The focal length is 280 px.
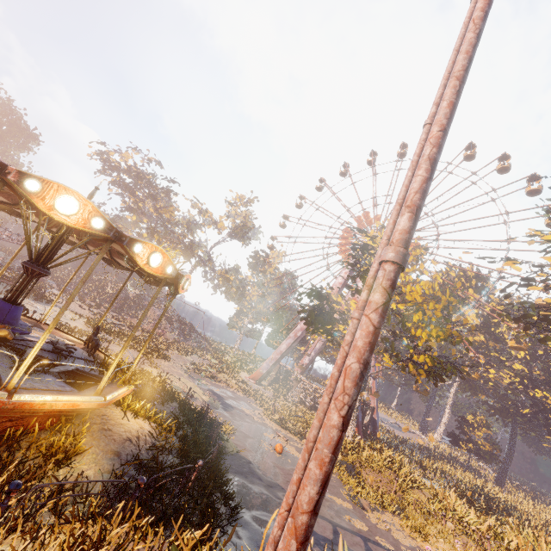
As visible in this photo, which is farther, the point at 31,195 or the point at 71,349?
the point at 71,349

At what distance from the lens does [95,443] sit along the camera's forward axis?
6.22 metres

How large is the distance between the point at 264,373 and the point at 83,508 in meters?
35.4

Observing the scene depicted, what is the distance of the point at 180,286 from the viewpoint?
820cm

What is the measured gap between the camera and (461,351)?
45719 mm

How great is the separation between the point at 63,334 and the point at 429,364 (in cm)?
2063

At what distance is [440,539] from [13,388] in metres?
17.2

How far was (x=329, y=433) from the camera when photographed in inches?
71.0

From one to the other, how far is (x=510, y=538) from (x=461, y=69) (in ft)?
63.7

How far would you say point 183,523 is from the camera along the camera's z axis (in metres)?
5.45

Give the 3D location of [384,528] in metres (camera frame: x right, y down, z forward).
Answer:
(4.77, 11.07, 12.07)

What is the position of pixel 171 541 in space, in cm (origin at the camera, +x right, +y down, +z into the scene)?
(-182, 466, 483)

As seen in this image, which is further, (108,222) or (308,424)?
(308,424)

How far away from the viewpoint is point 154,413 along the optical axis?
9055mm

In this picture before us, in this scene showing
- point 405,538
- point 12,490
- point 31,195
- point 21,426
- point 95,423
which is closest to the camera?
point 12,490

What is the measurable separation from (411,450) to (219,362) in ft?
96.6

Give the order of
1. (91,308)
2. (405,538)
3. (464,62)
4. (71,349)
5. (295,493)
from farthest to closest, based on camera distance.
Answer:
(91,308) → (405,538) → (71,349) → (295,493) → (464,62)

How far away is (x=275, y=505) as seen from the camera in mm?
9594

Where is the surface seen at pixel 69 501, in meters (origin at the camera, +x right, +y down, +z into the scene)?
(-3.66, 4.01, 4.89)

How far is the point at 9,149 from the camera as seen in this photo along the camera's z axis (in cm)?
6222

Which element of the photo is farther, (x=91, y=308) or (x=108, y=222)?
(x=91, y=308)

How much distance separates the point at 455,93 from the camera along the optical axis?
8.70 ft

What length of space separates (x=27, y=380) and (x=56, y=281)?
155 feet
